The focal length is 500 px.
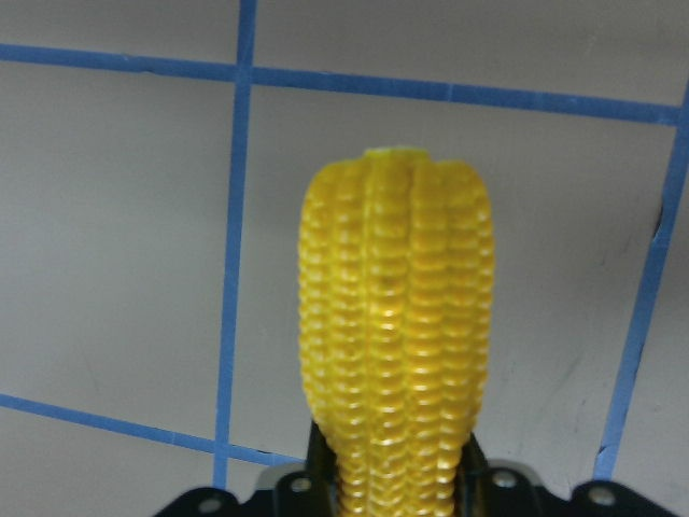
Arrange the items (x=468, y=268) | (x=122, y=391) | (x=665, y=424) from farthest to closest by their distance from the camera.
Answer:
(x=122, y=391) → (x=665, y=424) → (x=468, y=268)

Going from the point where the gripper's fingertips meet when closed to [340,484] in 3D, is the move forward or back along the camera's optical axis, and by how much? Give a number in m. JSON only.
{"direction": "back", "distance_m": 0.034}

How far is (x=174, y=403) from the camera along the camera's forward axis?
334 millimetres

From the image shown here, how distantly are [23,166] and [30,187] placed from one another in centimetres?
1.4

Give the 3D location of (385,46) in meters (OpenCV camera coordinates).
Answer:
(0.020, -0.115, 0.271)

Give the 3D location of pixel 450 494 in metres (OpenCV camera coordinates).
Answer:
(0.025, 0.060, 0.125)

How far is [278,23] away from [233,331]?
18.5 cm

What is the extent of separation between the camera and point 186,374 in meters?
0.328

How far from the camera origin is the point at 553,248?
276 millimetres

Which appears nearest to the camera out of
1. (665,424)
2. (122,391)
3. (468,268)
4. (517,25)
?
(468,268)

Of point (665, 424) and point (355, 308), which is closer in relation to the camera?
point (355, 308)

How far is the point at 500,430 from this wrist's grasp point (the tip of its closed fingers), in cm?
16.7

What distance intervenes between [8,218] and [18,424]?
152mm

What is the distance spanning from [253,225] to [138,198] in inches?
3.00

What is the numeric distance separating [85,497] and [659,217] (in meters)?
0.420

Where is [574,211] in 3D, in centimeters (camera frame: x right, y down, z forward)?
(12.2, -2.5, 27.1)

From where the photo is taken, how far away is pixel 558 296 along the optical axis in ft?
0.919

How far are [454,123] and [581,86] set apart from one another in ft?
0.219

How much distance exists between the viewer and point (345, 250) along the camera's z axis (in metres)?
0.111

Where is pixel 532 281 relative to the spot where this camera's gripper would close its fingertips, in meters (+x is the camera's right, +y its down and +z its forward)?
(0.092, -0.045, 0.121)

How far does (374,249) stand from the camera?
0.108 metres

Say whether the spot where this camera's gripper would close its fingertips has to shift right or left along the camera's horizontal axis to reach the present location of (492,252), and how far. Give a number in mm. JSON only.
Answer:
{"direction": "right", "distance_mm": 21}

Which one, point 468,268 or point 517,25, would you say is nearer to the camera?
point 468,268

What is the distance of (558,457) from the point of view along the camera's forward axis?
29.7cm

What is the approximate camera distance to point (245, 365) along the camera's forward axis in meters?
0.320

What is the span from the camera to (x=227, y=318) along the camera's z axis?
1.037 feet

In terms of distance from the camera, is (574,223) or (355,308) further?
(574,223)
